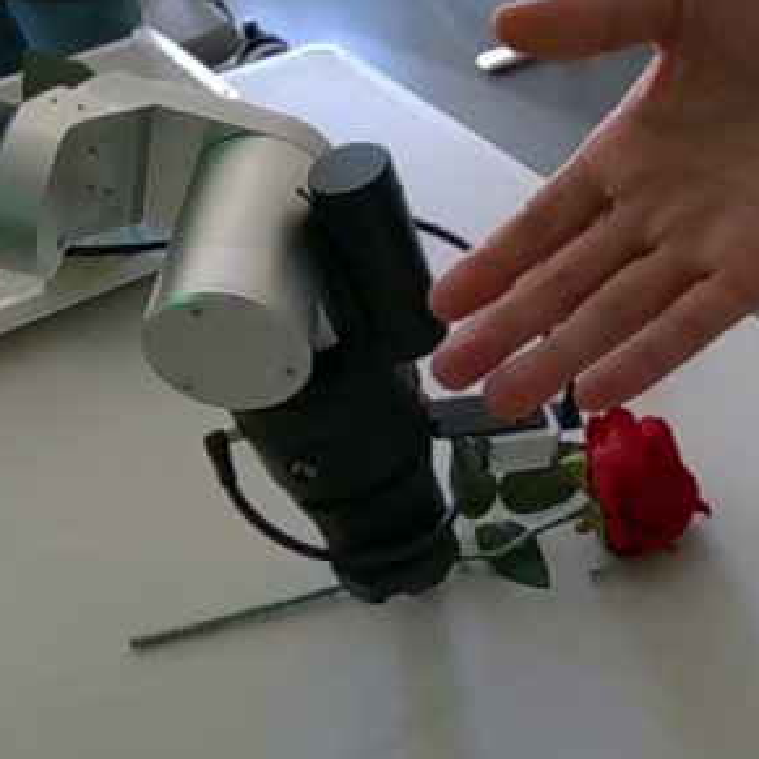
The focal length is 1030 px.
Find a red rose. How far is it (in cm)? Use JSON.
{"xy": [642, 489], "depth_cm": 56.9}
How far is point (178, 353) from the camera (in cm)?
38.3
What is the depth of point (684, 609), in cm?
57.5
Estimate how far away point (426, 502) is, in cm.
51.0
